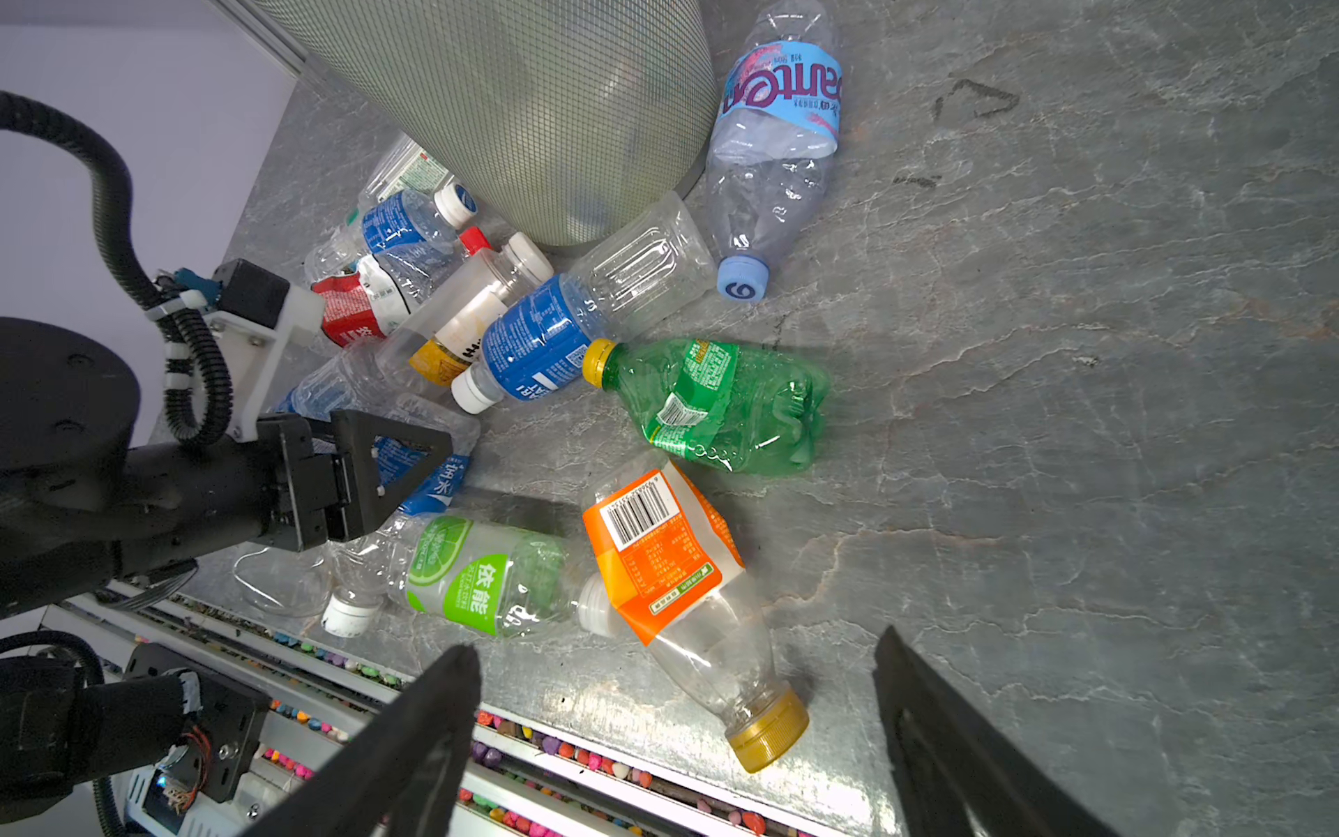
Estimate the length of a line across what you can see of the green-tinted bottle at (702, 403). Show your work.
Actual size ≈ 7.6 cm
Opposite edges: (694, 462), (712, 340)
Apparent size = sqrt((712 - 694)^2 + (462 - 340)^2) = 123 px
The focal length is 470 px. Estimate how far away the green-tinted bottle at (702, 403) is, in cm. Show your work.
Depth = focal length * actual size / apparent size = 470 * 7.6 / 123 = 29.0 cm
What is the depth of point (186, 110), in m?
0.619
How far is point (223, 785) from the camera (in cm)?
36.9
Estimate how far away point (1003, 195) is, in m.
0.291
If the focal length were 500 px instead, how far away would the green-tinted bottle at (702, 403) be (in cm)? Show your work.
Depth = focal length * actual size / apparent size = 500 * 7.6 / 123 = 30.9 cm
